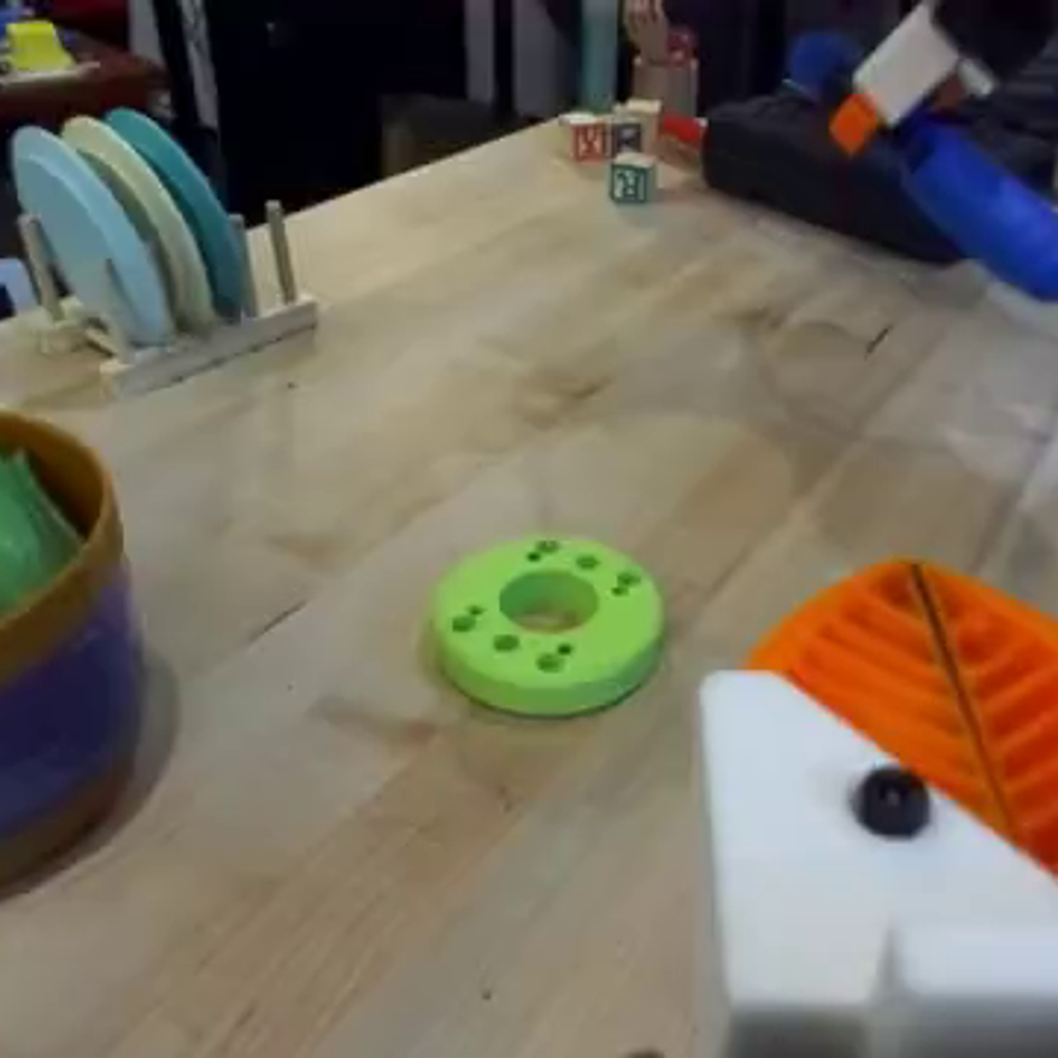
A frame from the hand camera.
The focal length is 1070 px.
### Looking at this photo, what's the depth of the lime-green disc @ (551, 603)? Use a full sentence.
The lime-green disc @ (551, 603) has a depth from the camera of 42.5 centimeters.

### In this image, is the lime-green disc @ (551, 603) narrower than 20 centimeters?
Yes.

